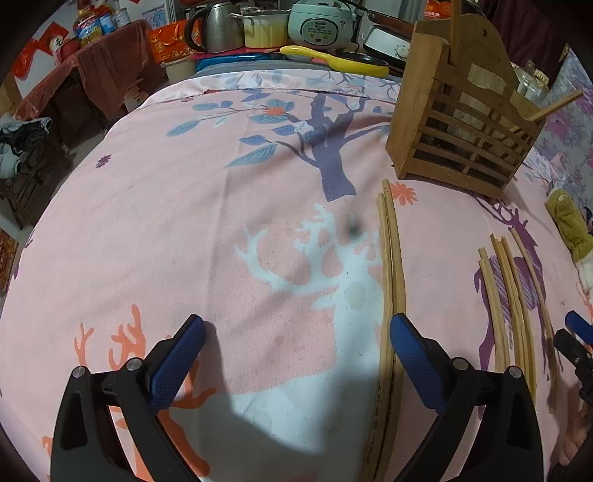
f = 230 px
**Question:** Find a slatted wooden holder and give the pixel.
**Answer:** 460,122

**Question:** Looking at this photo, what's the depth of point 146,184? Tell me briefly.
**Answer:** Somewhere near 164 mm.

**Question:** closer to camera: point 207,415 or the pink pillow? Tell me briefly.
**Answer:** The camera can't see the pink pillow from here.

